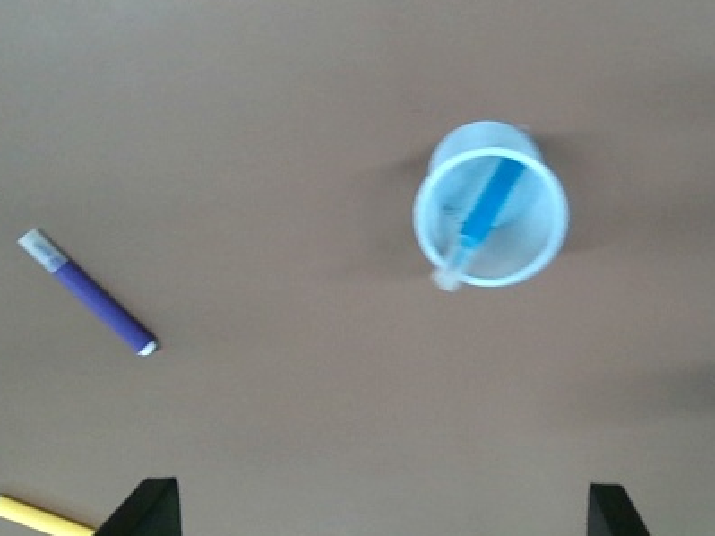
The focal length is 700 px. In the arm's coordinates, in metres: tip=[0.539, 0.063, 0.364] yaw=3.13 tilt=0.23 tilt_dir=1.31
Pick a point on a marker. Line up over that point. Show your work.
Marker: pixel (484, 208)
Spot straight below the gripper: (444, 162)
Offset right in the image ≈ 0.028 m
Offset up in the image ≈ -0.017 m
Image right, in the arm's axes = (cos(yaw), sin(yaw)) = (cos(3.13), sin(3.13)) = (-1.000, 0.012)
Image up, in the arm's axes = (-sin(yaw), cos(yaw)) = (-0.012, -1.000)
Move = offset right × image right + offset up × image up = 0.028 × (-1.000, 0.012) + (-0.017) × (-0.012, -1.000) = (-0.028, 0.017) m
New position = tip + move = (0.539, 0.063) + (-0.028, 0.017) = (0.511, 0.080) m
Length of the move = √((-0.028)² + 0.017²) = 0.033 m
Lined up before moving (within 0.02 m)? 0.033 ≥ 0.02, so no
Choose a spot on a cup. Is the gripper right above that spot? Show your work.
Cup: pixel (534, 248)
Spot straight below the gripper: (444, 162)
Offset right in the image ≈ 0.061 m
Offset up in the image ≈ -0.041 m
Image right, in the arm's axes = (cos(yaw), sin(yaw)) = (cos(3.13), sin(3.13)) = (-1.000, 0.012)
Image up, in the arm's axes = (-sin(yaw), cos(yaw)) = (-0.012, -1.000)
Move = offset right × image right + offset up × image up = 0.061 × (-1.000, 0.012) + (-0.041) × (-0.012, -1.000) = (-0.061, 0.042) m
New position = tip + move = (0.539, 0.063) + (-0.061, 0.042) = (0.478, 0.105) m
Length of the move = √((-0.061)² + 0.042²) = 0.074 m
Lined up (within 0.02 m)? 0.074 ≥ 0.02, so no
